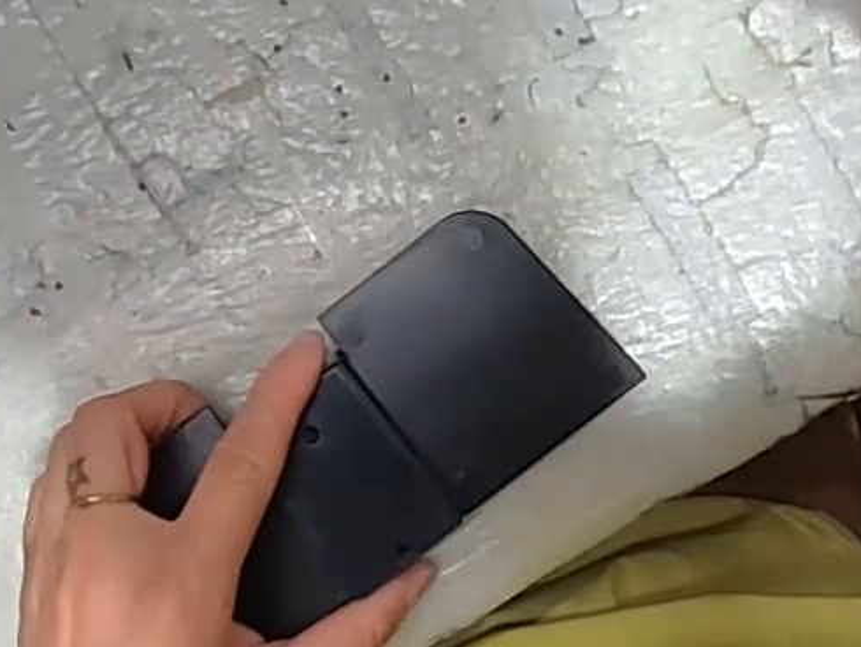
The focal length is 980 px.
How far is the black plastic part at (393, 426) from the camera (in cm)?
27.7
